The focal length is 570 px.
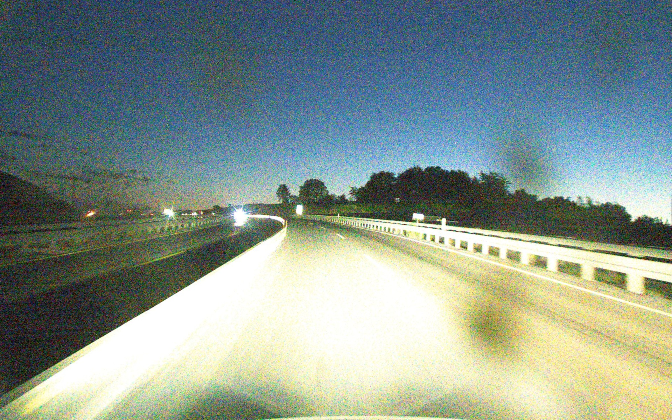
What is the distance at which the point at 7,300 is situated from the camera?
9066 millimetres

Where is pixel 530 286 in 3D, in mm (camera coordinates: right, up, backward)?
(3928, -1580, -11760)

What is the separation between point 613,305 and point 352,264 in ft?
25.1

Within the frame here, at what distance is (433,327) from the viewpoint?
24.4ft

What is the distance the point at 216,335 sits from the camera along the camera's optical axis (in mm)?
6861

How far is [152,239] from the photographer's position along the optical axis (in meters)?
27.2

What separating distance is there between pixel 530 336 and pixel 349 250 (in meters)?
14.8

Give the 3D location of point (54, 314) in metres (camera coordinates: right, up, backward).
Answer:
(-4.10, -1.47, -8.08)

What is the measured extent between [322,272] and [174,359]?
8419 millimetres

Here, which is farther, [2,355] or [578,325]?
[578,325]

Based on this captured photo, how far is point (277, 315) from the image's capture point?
830 centimetres

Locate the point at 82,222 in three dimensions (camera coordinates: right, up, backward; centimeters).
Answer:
(-981, -56, -2139)

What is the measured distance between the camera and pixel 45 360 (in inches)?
221

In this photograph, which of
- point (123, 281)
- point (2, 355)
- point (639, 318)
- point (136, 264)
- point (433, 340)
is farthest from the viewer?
point (136, 264)

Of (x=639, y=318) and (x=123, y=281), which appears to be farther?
(x=123, y=281)

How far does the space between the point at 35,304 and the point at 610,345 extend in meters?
8.25

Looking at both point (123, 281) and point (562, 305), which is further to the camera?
point (123, 281)

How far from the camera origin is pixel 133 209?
99.5ft

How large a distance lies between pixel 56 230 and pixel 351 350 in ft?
54.1

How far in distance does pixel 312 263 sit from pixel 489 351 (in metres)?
10.1

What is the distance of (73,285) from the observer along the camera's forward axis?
35.8 feet

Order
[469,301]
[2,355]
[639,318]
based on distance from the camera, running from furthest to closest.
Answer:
[469,301] → [639,318] → [2,355]

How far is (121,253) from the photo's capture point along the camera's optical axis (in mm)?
18780
